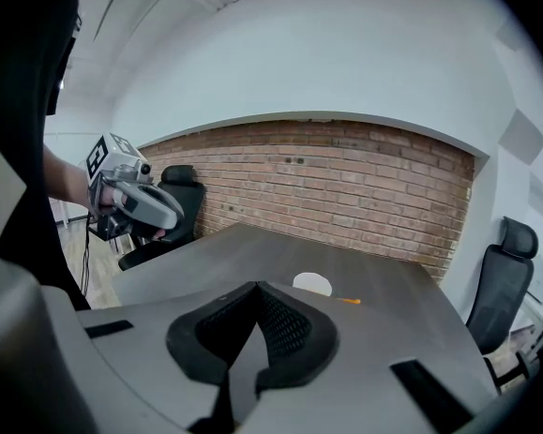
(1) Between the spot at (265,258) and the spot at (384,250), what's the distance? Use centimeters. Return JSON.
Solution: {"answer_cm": 65}
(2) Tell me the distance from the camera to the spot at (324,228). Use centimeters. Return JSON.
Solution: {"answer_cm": 78}
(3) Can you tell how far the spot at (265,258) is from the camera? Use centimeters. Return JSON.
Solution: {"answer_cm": 60}
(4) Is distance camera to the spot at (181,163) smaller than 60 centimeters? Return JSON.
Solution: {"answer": false}
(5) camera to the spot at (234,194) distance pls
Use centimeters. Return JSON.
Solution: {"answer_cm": 97}
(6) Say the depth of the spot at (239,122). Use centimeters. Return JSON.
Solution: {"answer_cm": 76}
